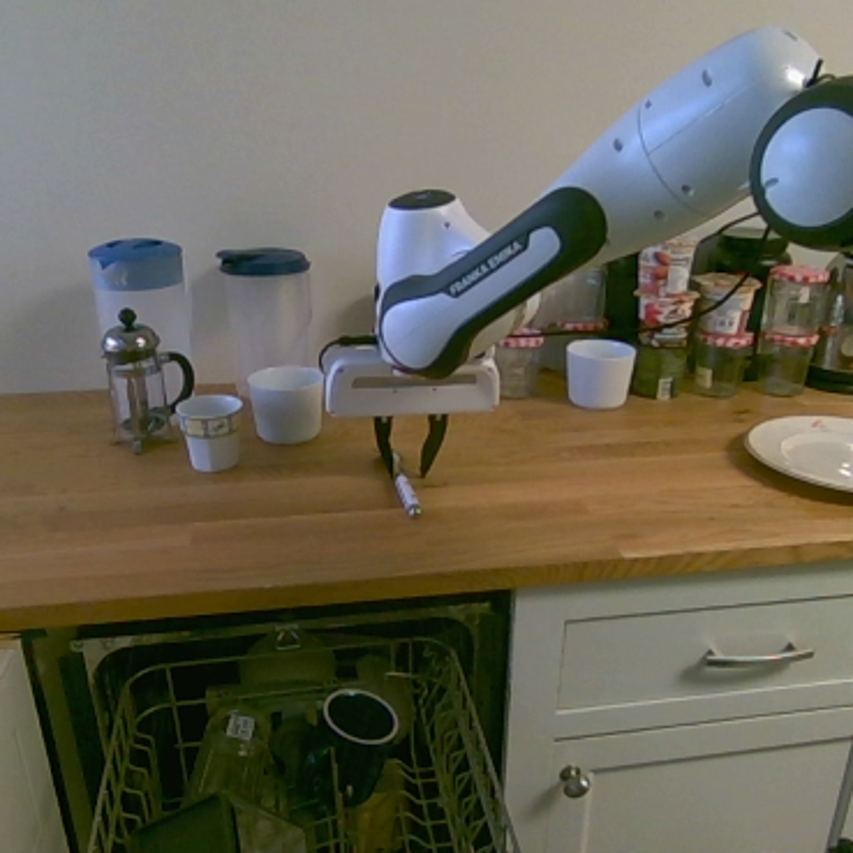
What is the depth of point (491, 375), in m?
1.037
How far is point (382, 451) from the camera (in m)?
1.104
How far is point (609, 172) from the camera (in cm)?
71.9
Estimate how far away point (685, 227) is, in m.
0.737
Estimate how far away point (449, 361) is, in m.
0.848
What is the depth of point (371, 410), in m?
1.057
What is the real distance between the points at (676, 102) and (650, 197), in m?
0.069
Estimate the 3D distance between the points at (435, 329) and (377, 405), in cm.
23.6
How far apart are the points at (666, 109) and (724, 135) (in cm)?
5.1
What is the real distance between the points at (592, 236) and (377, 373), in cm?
35.7
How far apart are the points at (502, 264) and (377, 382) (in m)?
0.297
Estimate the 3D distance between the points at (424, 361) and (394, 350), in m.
0.033
